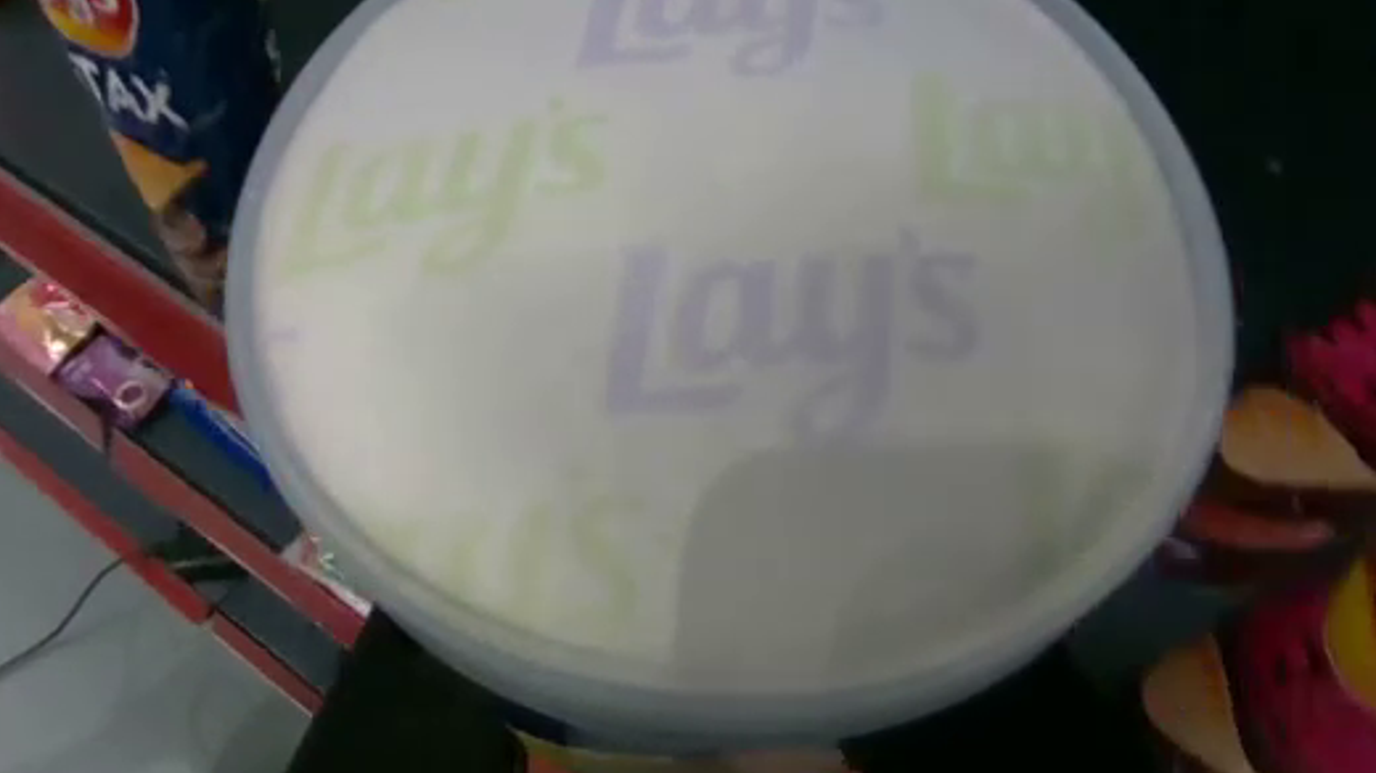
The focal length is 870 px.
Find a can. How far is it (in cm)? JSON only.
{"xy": [152, 9], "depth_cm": 24.3}
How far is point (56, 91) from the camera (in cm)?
47.3
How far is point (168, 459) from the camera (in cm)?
81.8
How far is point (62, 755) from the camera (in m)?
1.146
